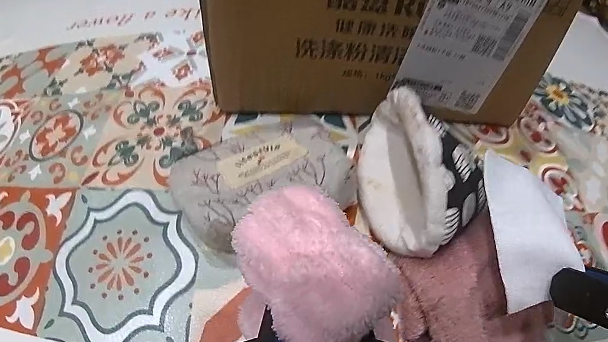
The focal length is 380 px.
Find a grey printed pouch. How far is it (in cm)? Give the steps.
Location: (259, 176)
Opposite edges: (183, 212), (343, 151)
Apparent size = √((343 − 183)² + (212 − 151)²) = 171 px
Physical size ≈ 9.0 cm
Depth = focal length × physical size / apparent size = 380 × 9.0 / 171 = 20.0 cm
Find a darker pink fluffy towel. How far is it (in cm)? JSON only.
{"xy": [490, 335], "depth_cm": 16.2}
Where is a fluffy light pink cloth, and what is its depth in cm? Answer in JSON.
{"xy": [314, 268], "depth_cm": 8.9}
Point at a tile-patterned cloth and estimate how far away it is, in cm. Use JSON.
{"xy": [16, 170], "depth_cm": 21.0}
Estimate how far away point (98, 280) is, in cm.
17.7
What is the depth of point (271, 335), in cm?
9.2
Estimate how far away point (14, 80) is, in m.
0.267
